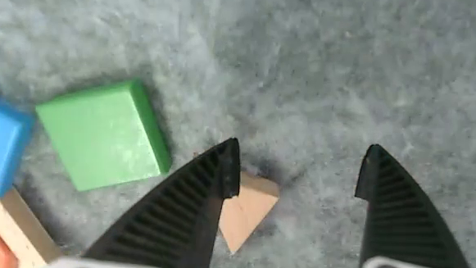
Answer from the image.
Question: What gripper opening do I need for the green square? Tell me briefly.
Answer: The green square has a width of 4 centimetres.

Question: How far is the small tan triangle from where the picture was taken? Tell me briefly.
Answer: The camera sees the small tan triangle at a depth of 14 centimetres.

Question: please estimate depth for the green square
Tell me briefly.
Answer: The depth of the green square is 13 centimetres.

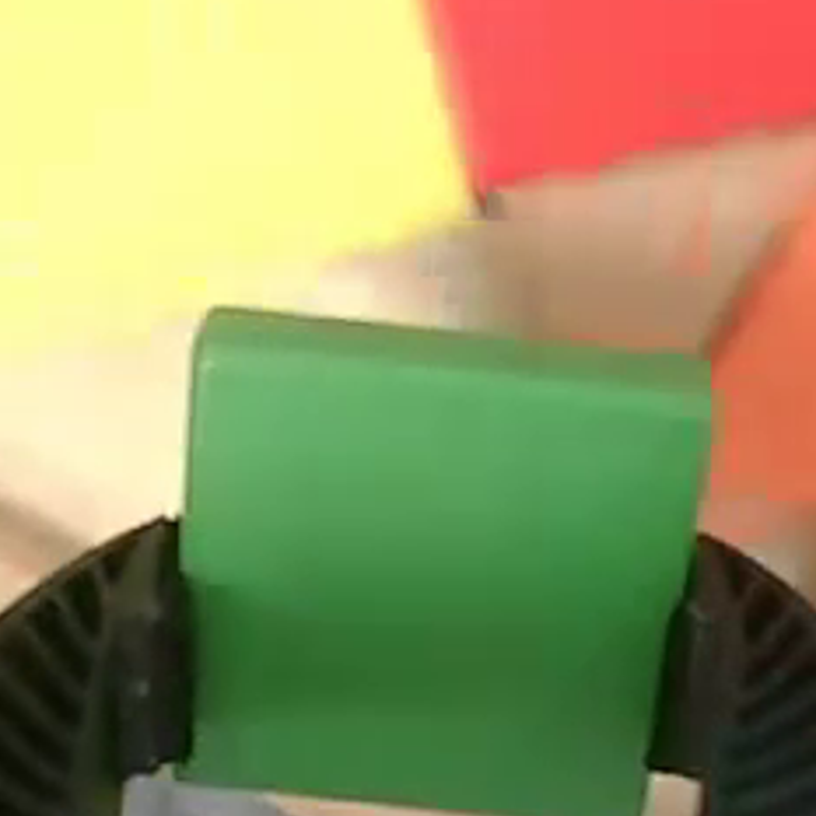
Question: How far is the yellow triangle from where the picture was taken? Tell me briefly.
Answer: The camera sees the yellow triangle at a depth of 15 centimetres.

Question: please estimate depth for the green square
Tell me briefly.
Answer: The depth of the green square is 12 centimetres.

